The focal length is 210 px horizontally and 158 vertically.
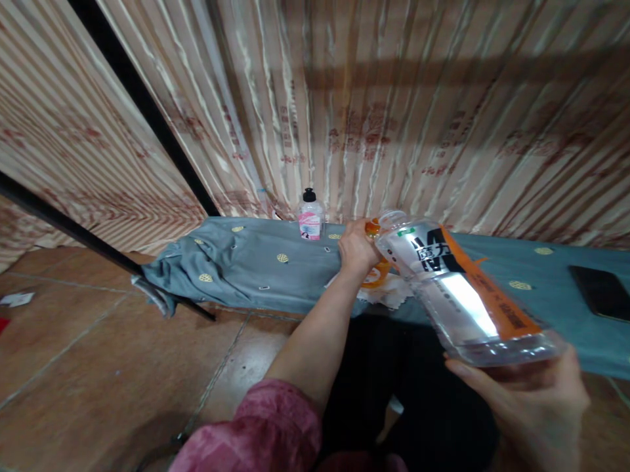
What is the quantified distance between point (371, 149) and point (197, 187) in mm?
609

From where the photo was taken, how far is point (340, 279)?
30.6 cm

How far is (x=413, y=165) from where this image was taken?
0.786m

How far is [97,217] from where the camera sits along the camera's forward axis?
165.4cm

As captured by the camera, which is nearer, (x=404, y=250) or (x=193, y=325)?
(x=404, y=250)

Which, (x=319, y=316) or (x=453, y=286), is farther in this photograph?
(x=319, y=316)

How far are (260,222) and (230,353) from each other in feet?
2.077

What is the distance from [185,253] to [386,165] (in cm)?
78.1

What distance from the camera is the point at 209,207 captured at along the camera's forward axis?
0.701 metres

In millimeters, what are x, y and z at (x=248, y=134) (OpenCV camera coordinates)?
(-260, -521, 829)

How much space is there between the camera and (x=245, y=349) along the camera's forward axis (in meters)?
0.736

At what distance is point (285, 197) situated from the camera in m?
1.009

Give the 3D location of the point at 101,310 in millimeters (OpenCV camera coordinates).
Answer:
(-947, 440, 910)

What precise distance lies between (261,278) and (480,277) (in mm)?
419

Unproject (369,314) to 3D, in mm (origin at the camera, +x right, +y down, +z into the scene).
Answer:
(109, 209, 417)

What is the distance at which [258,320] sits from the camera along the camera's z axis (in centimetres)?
83.5

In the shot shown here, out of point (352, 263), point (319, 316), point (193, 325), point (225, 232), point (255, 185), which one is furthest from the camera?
point (255, 185)

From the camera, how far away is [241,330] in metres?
0.802

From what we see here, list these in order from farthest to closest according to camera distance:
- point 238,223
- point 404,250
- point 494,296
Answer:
point 238,223 > point 404,250 > point 494,296

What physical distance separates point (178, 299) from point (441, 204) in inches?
43.82

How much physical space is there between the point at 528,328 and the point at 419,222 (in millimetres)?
148

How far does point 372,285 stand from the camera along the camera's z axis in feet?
1.539

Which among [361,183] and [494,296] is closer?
[494,296]
